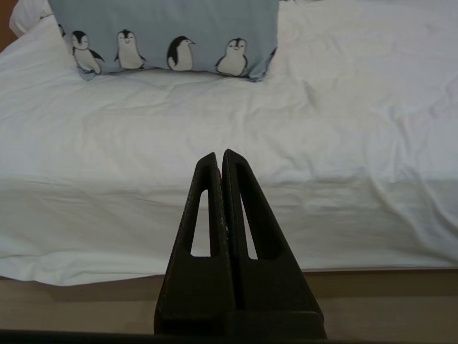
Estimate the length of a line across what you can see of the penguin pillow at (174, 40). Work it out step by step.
Actual span ≈ 47.9 cm
Opposite edges: (64, 40), (276, 40)
Apparent span = 276 - 64 = 212 px
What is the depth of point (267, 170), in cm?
53.4
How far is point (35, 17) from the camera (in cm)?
115.8
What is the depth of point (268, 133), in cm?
57.0
